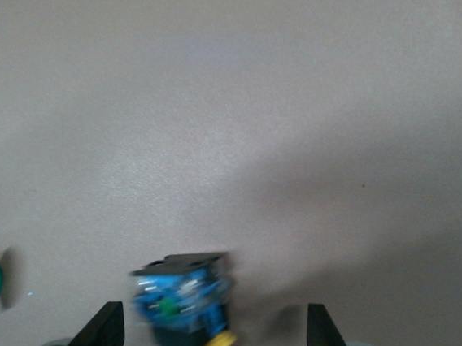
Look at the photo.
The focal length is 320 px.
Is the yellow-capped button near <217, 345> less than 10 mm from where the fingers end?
Nope.
